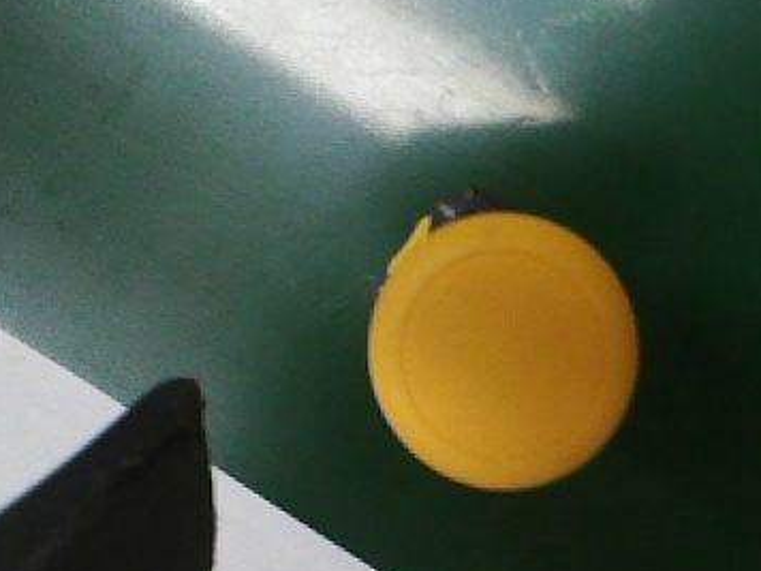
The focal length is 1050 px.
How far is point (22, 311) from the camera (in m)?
0.23
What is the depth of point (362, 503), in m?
0.22
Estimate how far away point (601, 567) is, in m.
0.22
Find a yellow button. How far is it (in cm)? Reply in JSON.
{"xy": [505, 351], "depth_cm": 14.8}
